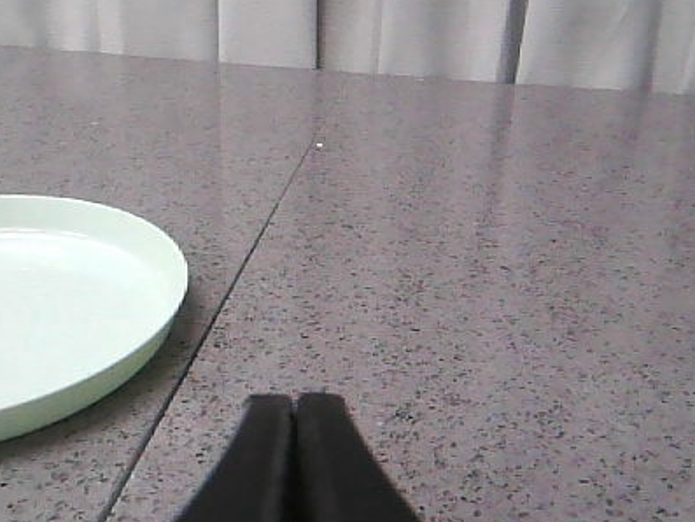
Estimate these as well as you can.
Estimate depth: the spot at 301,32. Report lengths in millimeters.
The camera is 740 millimeters from the spot at 301,32.
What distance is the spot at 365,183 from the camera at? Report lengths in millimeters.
The depth is 513 millimeters.
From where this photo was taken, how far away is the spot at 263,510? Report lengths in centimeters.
That's 8.5 centimeters.
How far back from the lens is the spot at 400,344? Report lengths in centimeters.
The depth is 35.3 centimeters.
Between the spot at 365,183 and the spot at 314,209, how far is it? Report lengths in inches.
Roughly 2.0 inches in a straight line.
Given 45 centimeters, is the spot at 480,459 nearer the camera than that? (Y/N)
Y
